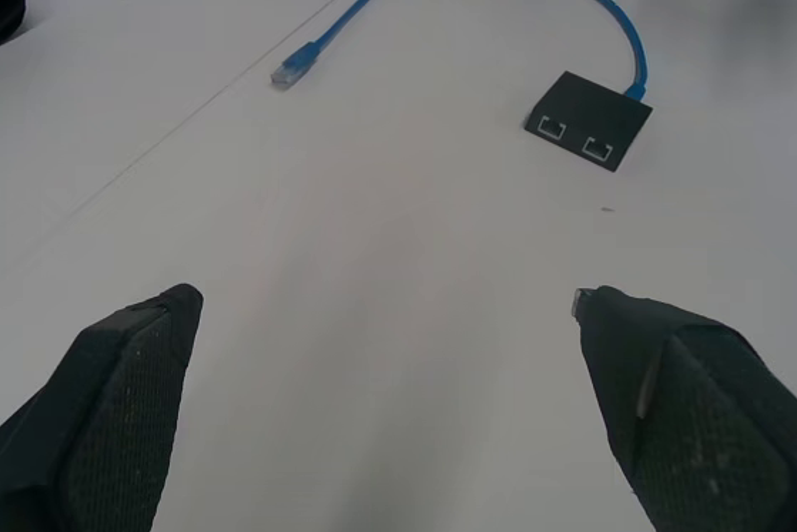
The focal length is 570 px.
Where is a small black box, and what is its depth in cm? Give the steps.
Pixel: (585, 117)
Edges: (543, 97), (632, 139)
Apparent size = √((632 − 543)² + (139 − 97)²) = 98 px
Actual size ≈ 5.0 cm
Depth = focal length × actual size ÷ apparent size = 570 × 5.0 ÷ 98 = 29.1 cm
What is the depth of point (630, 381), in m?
0.081
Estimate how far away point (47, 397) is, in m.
0.065
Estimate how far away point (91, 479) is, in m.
0.062
